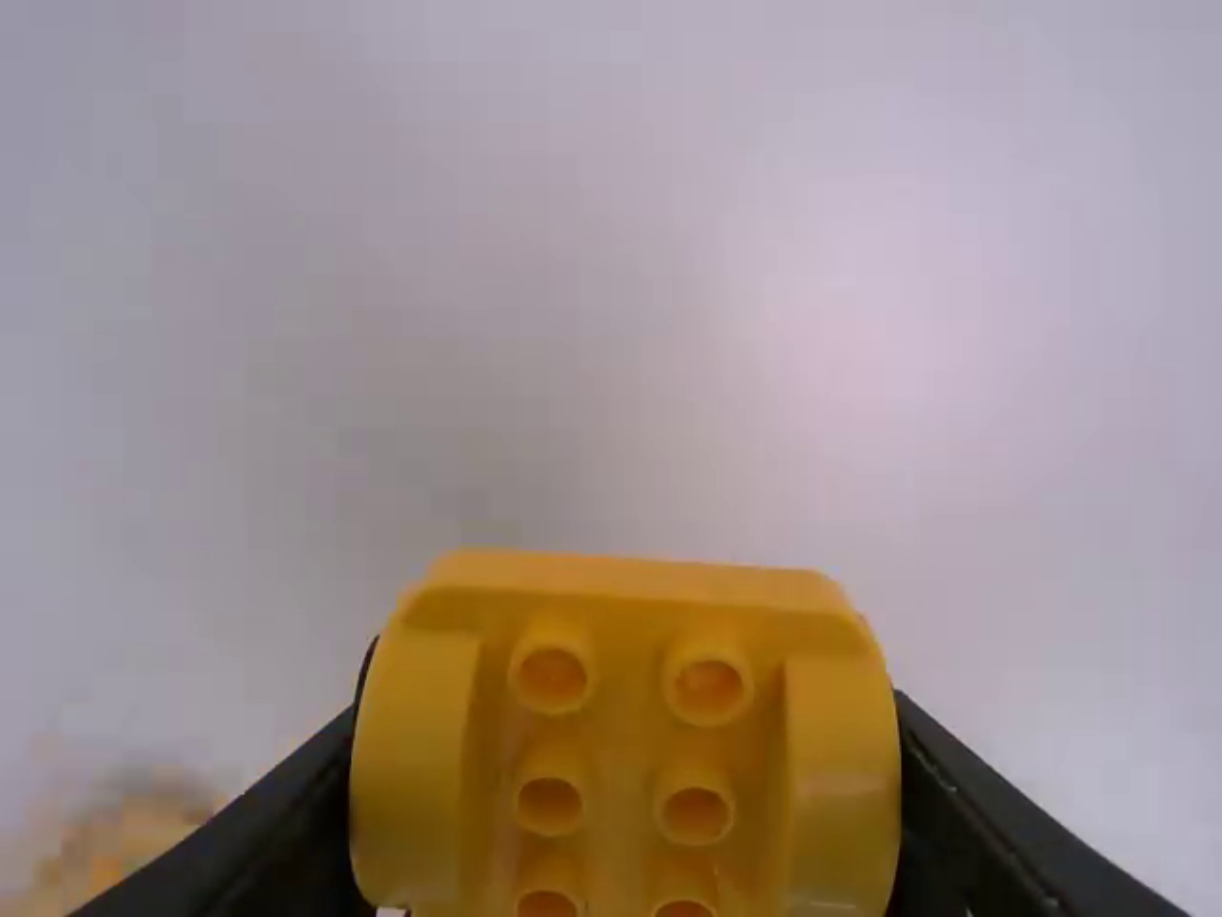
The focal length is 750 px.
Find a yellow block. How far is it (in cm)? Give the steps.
Pixel: (596, 736)
Edges: (356, 734), (896, 734)
Size in pixels = 896 - 356 = 540 px
True size ≈ 5.4 cm
Depth = focal length * true size / size in pixels = 750 * 5.4 / 540 = 7.5 cm
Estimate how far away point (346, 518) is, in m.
0.224
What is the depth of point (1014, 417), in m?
0.205
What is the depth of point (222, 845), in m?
0.061
